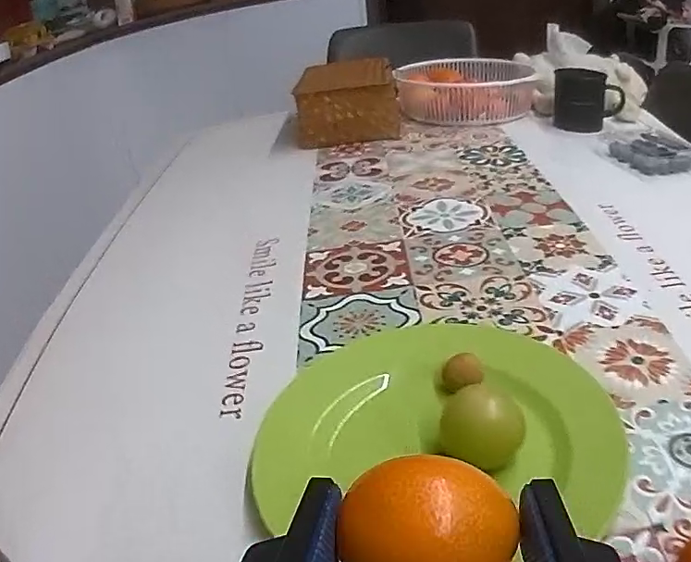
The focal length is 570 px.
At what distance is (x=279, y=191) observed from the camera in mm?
742

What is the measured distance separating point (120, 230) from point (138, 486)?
46.5 cm

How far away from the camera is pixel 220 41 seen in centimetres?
177.5

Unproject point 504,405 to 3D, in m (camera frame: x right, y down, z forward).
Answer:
(0.086, 0.067, 0.297)

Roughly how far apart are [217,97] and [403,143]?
1.23 metres

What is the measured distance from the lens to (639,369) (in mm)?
360

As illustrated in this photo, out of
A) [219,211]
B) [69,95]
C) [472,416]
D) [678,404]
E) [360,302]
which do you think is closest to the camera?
[472,416]

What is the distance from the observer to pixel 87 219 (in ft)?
5.09

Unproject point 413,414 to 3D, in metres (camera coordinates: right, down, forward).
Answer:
(0.042, 0.084, 0.351)

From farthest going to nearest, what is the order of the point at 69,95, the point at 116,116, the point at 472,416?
the point at 116,116 > the point at 69,95 > the point at 472,416

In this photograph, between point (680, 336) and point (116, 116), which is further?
point (116, 116)

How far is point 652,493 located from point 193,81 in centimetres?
189.9

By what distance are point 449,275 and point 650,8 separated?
6.142 ft

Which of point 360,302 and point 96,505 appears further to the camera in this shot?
point 360,302

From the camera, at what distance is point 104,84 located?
5.617 feet

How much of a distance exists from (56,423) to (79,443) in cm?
3.8

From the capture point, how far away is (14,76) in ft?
3.93

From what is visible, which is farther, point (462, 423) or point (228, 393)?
point (228, 393)

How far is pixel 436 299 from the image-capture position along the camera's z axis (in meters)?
0.47

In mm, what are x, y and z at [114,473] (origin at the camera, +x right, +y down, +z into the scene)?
(-162, 125, 351)

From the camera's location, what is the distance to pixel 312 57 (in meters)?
1.82

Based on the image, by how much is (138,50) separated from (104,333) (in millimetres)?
1599

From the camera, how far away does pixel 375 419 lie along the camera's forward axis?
0.35 metres
